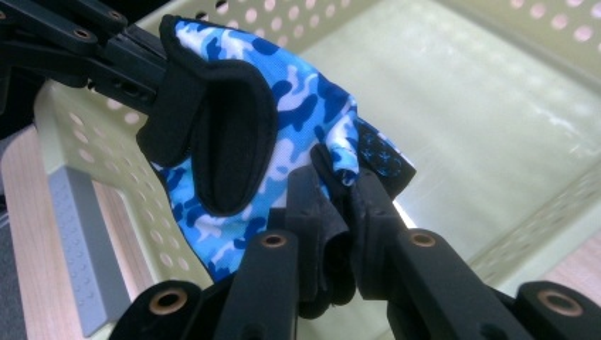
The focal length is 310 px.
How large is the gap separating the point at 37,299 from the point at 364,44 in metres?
0.295

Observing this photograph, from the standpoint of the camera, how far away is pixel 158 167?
0.430ft

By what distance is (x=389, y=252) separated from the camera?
0.235ft

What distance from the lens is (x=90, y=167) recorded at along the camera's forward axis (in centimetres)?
15.5

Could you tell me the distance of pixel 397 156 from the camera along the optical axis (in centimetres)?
9.7

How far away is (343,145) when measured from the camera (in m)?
0.086

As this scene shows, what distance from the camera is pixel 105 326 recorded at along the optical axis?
104mm

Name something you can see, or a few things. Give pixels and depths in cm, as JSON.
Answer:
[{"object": "basket wall", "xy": [553, 27], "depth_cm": 19.3}, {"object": "glove", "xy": [284, 112], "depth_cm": 9.0}]

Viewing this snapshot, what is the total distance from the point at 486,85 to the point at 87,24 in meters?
0.227

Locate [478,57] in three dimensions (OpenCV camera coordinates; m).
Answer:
(0.125, -0.079, 0.214)

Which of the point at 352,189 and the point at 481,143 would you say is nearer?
the point at 352,189

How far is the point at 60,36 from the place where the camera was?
4.00 inches

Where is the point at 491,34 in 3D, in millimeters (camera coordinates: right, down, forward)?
(138, -97, 220)

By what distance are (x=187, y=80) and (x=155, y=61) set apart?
31mm

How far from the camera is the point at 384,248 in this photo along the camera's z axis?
0.073 meters

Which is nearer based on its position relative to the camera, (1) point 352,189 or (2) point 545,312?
(2) point 545,312

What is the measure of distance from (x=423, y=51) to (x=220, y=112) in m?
0.186

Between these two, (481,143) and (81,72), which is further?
(481,143)
